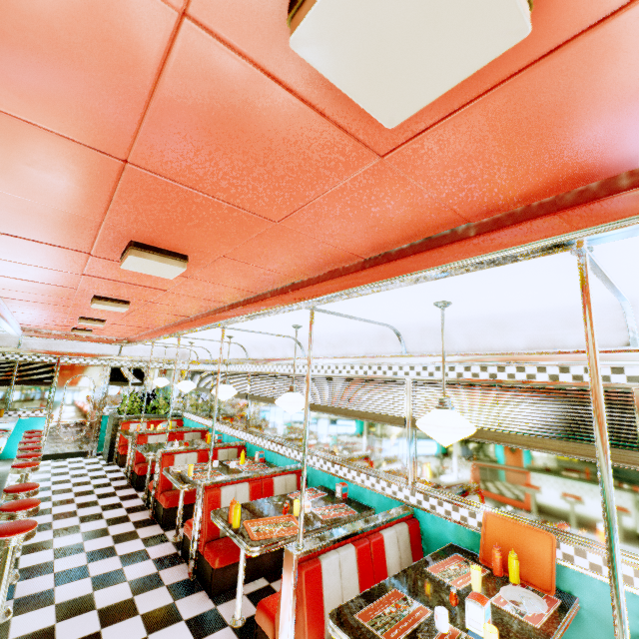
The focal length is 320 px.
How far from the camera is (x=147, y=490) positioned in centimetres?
627

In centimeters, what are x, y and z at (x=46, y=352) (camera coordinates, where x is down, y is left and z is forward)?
(80, 656, 768)

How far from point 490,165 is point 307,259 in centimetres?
120

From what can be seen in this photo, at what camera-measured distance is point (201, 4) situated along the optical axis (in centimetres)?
67

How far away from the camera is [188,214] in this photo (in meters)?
1.57

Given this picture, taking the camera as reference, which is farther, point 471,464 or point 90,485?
point 90,485

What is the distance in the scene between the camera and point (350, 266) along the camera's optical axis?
2.13 m

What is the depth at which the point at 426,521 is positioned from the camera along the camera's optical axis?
135 inches

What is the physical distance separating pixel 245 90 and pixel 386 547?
371cm

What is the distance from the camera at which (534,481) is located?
2797 millimetres

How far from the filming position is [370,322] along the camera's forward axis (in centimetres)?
352

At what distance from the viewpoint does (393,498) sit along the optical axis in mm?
3764

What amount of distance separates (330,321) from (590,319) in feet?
8.35

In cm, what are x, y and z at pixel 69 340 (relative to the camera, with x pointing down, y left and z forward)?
(49, 574, 733)

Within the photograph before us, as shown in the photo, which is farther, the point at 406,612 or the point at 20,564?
the point at 20,564

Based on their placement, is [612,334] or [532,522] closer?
[612,334]

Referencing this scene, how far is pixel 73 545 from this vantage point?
446cm

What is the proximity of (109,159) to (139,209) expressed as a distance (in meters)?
0.38

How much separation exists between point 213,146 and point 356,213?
2.21 ft

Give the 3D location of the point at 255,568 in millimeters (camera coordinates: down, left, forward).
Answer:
(3049, 788, 3910)

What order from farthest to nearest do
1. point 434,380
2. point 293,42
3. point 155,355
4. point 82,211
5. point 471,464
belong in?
point 155,355 → point 434,380 → point 471,464 → point 82,211 → point 293,42

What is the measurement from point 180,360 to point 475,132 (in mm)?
9975

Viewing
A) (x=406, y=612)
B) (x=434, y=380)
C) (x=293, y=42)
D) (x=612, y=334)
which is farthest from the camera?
(x=434, y=380)
